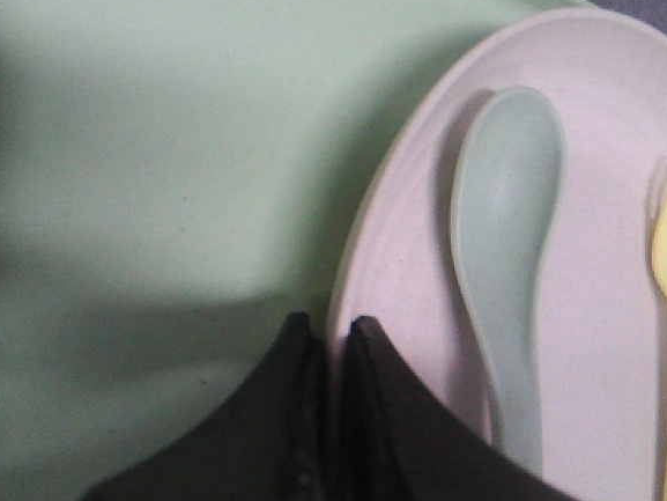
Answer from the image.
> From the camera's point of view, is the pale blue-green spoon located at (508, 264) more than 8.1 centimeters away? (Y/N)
Y.
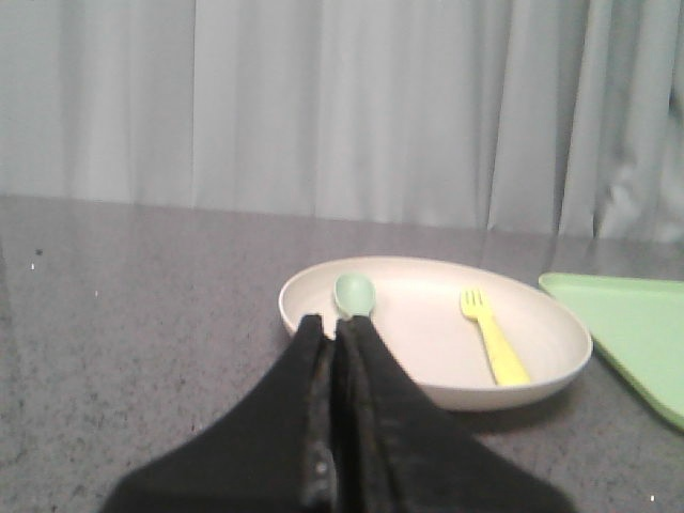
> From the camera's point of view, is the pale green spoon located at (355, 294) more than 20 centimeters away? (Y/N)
Y.
